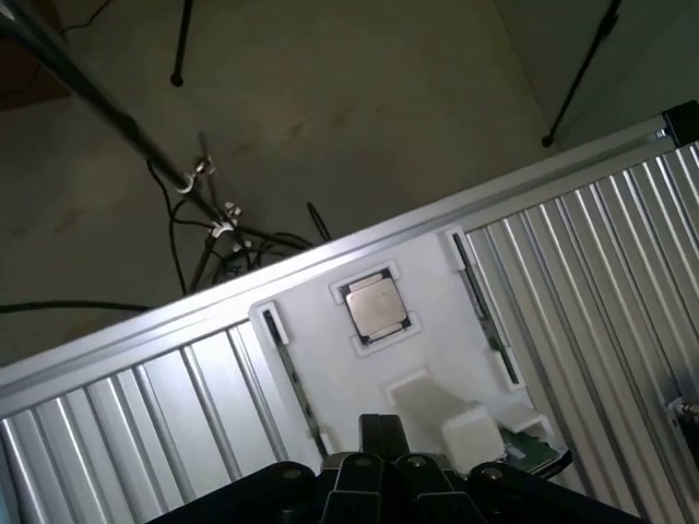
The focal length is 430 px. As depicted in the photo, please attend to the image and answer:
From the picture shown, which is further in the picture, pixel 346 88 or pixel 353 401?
pixel 346 88

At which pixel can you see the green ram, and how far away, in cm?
[532,450], 31.2 cm

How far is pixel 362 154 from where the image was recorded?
1.266 meters

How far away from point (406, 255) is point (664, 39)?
0.905 m

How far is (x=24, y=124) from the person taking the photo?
3.826 ft

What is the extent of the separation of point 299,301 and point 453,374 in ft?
0.474

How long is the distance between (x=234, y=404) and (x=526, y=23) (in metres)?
1.399

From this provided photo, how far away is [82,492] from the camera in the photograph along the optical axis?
1.078 feet

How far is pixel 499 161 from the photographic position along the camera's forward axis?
51.71 inches

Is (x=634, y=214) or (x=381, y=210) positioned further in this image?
(x=381, y=210)

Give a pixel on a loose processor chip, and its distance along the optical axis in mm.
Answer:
(376, 306), 350 mm

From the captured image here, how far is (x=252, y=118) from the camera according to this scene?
1.245 m

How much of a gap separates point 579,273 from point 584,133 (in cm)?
98.6

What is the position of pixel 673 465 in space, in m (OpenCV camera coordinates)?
(0.302, 0.185, 0.396)

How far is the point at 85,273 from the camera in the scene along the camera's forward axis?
1.139 meters

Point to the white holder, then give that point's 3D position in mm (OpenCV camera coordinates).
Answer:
(427,326), at (67, 51, 366)

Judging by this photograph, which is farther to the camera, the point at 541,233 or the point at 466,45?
the point at 466,45

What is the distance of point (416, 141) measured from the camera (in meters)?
1.289

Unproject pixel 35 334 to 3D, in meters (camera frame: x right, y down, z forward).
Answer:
(-0.815, 0.176, 1.106)

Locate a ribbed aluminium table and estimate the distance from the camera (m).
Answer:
(612, 285), 0.404 m

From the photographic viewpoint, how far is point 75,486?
0.328m
